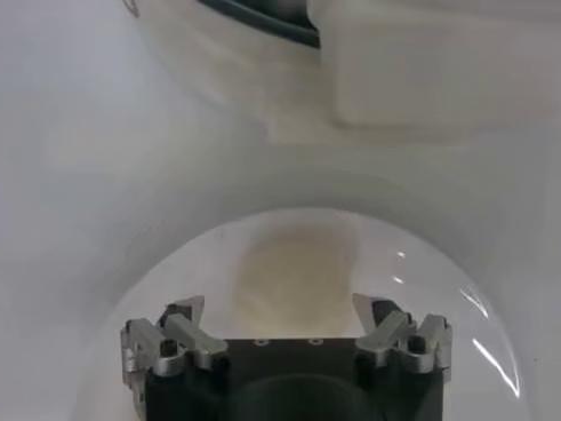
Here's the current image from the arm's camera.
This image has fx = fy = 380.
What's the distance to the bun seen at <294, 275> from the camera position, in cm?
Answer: Estimated at 26.0 cm.
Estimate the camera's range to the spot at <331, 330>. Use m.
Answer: About 0.268 m.
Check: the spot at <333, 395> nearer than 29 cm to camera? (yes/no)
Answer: yes
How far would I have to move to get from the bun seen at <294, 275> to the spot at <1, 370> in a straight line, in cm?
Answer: That's roughly 21.3 cm.
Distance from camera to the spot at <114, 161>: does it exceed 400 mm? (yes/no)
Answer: no
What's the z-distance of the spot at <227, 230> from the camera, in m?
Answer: It's roughly 0.248 m from the lens.
